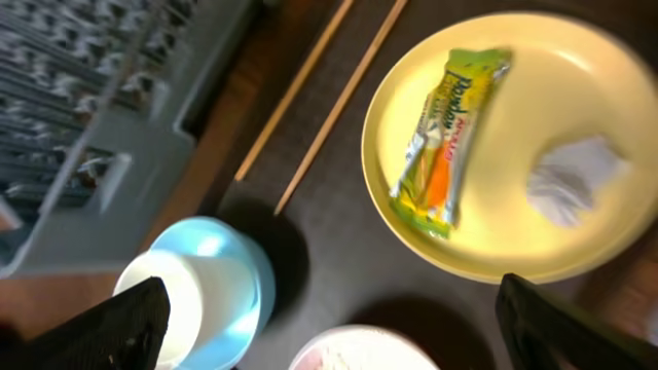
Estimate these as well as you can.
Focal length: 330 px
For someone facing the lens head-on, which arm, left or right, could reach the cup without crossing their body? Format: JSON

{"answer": "right"}

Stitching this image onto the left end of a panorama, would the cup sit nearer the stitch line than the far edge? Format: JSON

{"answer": "no"}

